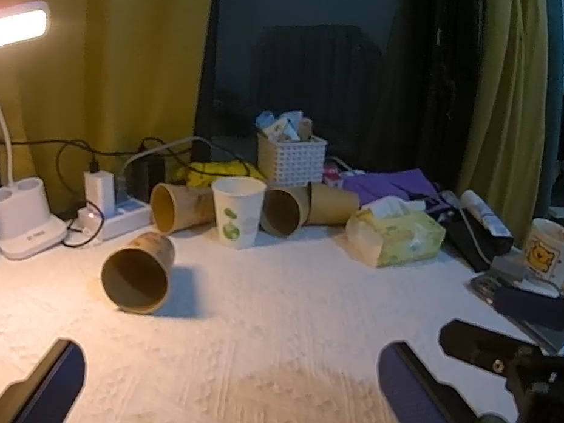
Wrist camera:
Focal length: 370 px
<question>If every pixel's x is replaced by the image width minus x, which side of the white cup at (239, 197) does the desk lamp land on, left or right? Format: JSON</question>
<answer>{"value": "right"}</answer>
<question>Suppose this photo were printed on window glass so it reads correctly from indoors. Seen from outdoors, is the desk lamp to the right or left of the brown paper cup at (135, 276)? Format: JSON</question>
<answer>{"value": "right"}</answer>
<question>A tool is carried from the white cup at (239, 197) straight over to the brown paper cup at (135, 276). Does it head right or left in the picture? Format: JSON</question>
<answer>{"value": "left"}</answer>
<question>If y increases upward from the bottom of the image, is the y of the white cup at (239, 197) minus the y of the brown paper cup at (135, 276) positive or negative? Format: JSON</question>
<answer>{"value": "positive"}</answer>
